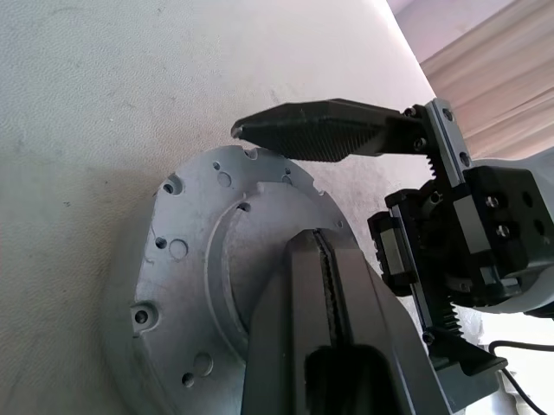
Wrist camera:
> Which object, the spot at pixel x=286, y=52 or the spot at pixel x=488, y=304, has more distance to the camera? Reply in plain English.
For the spot at pixel x=286, y=52 versus the spot at pixel x=488, y=304, the deeper object is the spot at pixel x=286, y=52.
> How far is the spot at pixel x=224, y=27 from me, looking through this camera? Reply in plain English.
The picture puts the spot at pixel x=224, y=27 at a depth of 19.2cm.
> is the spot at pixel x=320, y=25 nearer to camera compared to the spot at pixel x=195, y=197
no
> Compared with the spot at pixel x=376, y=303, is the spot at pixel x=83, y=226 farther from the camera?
yes
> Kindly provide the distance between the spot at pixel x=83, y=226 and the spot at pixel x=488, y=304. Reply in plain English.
The estimated distance from the spot at pixel x=488, y=304 to the spot at pixel x=83, y=226 is 13.4cm.
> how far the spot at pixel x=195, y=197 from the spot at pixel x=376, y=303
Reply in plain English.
Straight-line distance, the spot at pixel x=195, y=197 to the spot at pixel x=376, y=303: 5.6cm.
